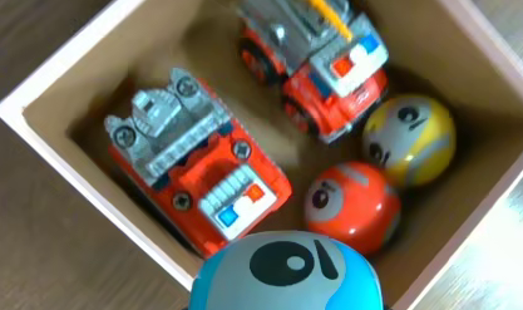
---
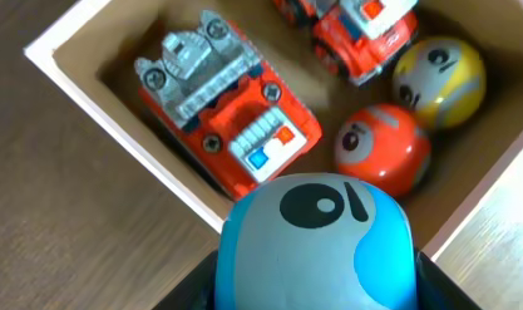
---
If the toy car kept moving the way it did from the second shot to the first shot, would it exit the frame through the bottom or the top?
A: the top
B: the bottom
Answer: B
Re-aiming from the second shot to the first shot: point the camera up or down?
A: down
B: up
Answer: B
